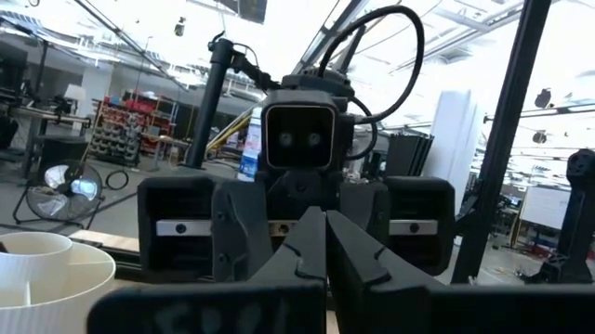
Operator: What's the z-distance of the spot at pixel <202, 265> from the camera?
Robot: 7.3in
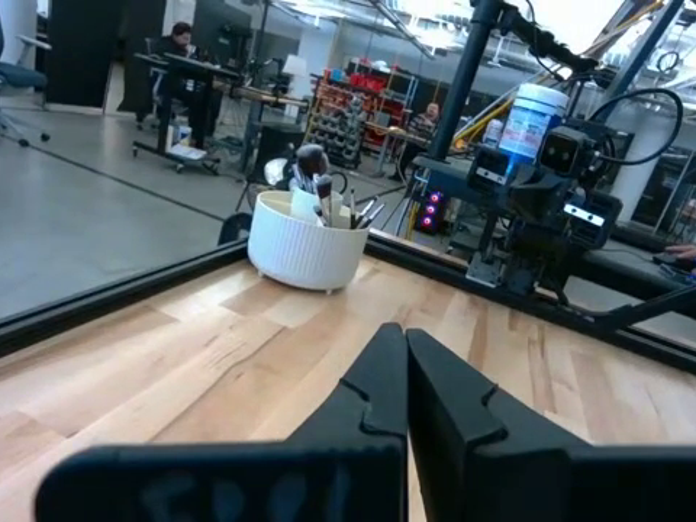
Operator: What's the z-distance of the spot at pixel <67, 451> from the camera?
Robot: 9.4in
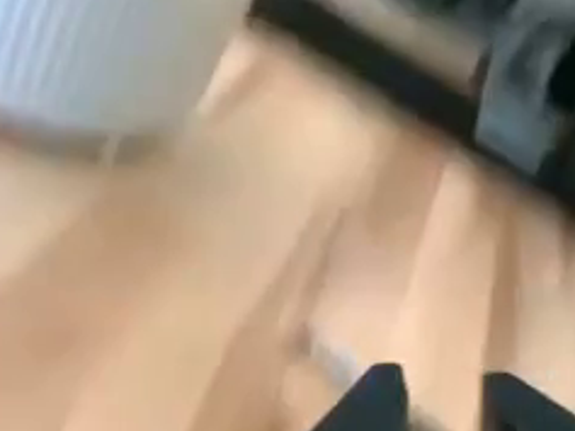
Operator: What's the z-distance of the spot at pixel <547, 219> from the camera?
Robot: 19.7in
